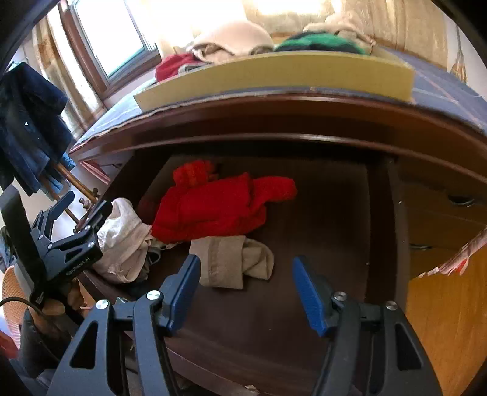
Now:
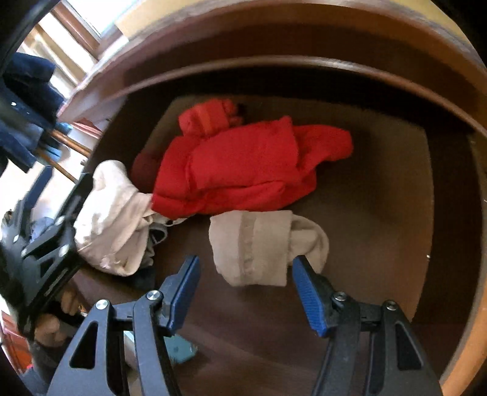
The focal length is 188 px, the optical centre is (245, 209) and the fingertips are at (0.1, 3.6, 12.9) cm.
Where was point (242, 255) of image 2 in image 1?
[210, 263]
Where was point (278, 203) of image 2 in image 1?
[236, 231]
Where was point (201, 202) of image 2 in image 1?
[186, 232]
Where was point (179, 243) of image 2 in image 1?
[168, 265]
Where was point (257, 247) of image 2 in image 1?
[220, 258]
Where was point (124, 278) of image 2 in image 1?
[124, 285]
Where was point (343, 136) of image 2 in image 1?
[287, 182]
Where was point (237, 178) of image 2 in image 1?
[210, 214]
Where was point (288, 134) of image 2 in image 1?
[244, 184]
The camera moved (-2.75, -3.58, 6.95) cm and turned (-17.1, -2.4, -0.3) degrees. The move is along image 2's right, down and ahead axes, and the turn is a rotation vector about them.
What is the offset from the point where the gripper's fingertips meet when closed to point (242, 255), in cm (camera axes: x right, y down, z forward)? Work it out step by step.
Match in image 1: (210, 263)
Lens distortion: small
Corrected for the turn = (210, 263) rotated by (17.1, 2.4, 0.3) degrees = (219, 205)
Parallax in y = 205 - 255 = -50 px
Pixels from centre = 205 - 209 = -4 px
Depth = (focal length × move down - pixels from centre × move ahead) / parallax = (188 × (-3.58) - (-4) × 6.95) / (-50) = (-673.04 - (-27.8)) / (-50) = -645.24 / (-50) = 12.9 cm
Right of the camera = (x - centre x) × depth / focal length = (242 - 245) × 12.9 / 188 = -0.2 cm
Down from the camera = (y - centre y) × depth / focal length = (255 - 209) × 12.9 / 188 = 3.2 cm
Offset = (right, down, depth) - fingertips = (-0.2, 3.2, 12.9) - (0.1, 3.6, 12.9) = (-0.3, -0.4, 0.0) cm
Between the fingers? yes
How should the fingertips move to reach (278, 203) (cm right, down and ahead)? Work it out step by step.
Match in image 1: (236, 231)
Lens distortion: small
Corrected for the turn = (236, 231) rotated by (17.1, 2.4, 0.3) degrees = (244, 174)
Parallax in x = 244 - 278 = -34 px
Pixels from centre = 244 - 245 = -1 px
Depth = (focal length × move right - pixels from centre × move ahead) / parallax = (188 × (-2.75) - (-1) × 6.95) / (-34) = (-517 - (-6.95)) / (-34) = -510.05 / (-34) = 15.0 cm
Right of the camera = (x - centre x) × depth / focal length = (278 - 245) × 15.0 / 188 = 2.6 cm
Down from the camera = (y - centre y) × depth / focal length = (203 - 209) × 15.0 / 188 = -0.5 cm
Offset = (right, down, depth) - fingertips = (2.6, -0.5, 15.0) - (0.1, 3.6, 12.9) = (2.5, -4.1, 2.1) cm
Between the fingers? no
